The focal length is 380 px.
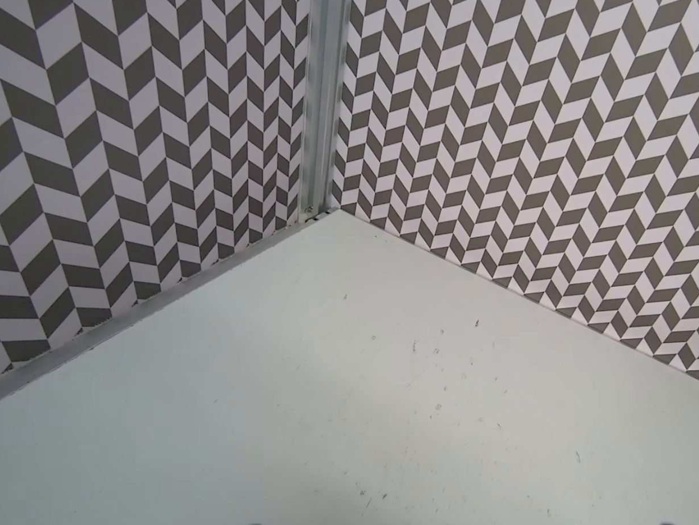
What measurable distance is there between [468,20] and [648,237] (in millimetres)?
310

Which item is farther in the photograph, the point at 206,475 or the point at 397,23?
the point at 397,23

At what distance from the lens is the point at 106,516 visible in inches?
9.14

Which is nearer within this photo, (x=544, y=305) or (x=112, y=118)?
(x=112, y=118)

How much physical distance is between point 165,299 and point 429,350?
27.1cm

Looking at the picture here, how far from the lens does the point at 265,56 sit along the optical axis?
0.466 m

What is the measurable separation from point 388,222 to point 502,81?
0.742 feet

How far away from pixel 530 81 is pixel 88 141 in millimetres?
403

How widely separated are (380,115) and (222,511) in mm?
439

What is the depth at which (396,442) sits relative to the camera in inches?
11.07

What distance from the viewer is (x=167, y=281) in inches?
18.03

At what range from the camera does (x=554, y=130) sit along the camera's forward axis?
0.420m

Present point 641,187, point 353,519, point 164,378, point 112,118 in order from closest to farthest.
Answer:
point 353,519
point 164,378
point 112,118
point 641,187

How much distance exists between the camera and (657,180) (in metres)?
0.380

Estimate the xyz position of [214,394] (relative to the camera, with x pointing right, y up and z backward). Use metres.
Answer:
(-0.094, -0.093, -0.303)

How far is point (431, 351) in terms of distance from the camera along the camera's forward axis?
0.369m

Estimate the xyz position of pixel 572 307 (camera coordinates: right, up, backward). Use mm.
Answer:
(310, -55, -475)

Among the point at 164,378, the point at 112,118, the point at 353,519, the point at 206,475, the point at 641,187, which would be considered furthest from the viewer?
the point at 641,187

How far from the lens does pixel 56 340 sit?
0.383 meters

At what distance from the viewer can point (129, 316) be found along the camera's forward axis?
42.1cm

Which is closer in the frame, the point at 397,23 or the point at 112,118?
the point at 112,118

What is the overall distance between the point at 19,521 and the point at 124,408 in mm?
70

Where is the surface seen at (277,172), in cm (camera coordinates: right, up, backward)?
(-8.0, 10.0, -54.3)
